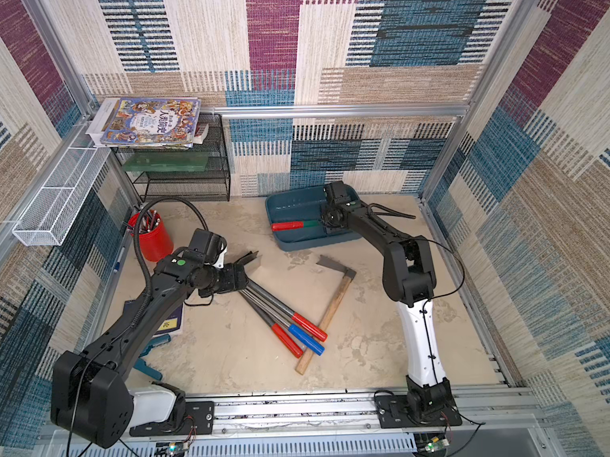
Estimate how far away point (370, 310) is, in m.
0.93
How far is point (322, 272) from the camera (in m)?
1.02
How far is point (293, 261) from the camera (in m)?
1.04
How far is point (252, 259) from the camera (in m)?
0.98
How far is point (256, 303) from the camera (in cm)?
89.7
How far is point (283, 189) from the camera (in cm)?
124.8
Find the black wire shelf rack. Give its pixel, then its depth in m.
(154, 186), 1.211 m
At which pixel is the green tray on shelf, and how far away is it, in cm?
(137, 161), 101.0 cm
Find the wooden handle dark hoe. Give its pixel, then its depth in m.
(349, 274), 0.985 m
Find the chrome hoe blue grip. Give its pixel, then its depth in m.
(306, 339), 0.824 m
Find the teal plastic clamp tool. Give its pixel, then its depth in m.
(140, 364), 0.820 m
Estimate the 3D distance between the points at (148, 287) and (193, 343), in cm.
42.8
